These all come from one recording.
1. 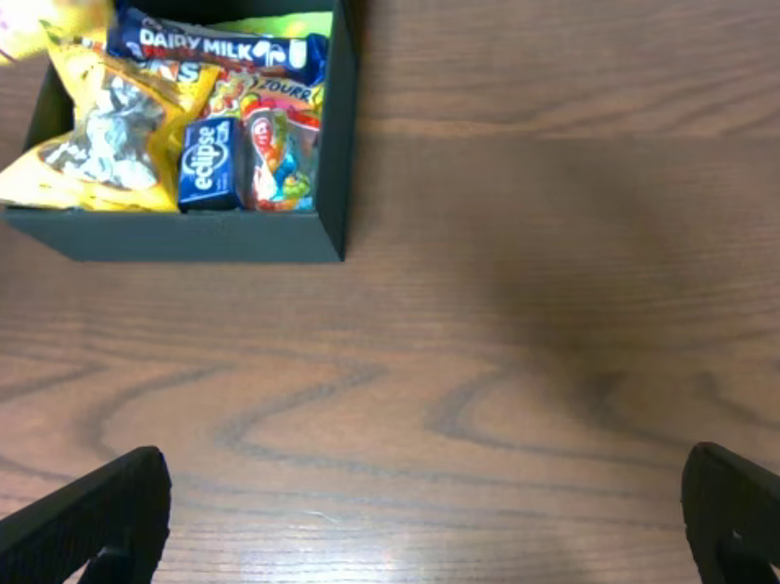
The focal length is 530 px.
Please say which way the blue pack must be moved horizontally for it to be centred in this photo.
right
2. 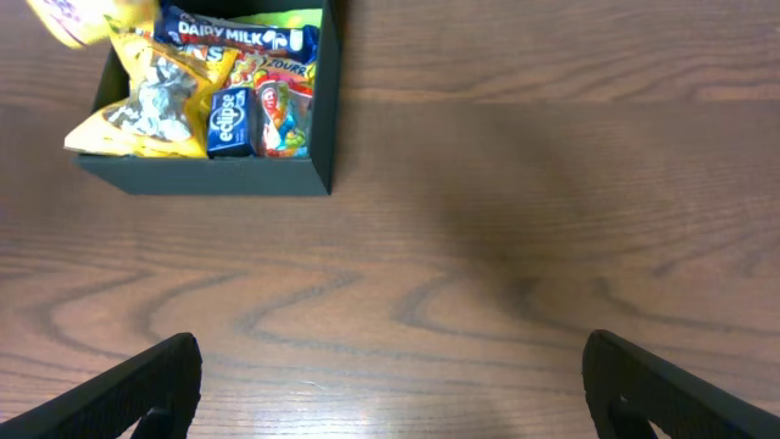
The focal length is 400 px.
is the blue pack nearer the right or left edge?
left
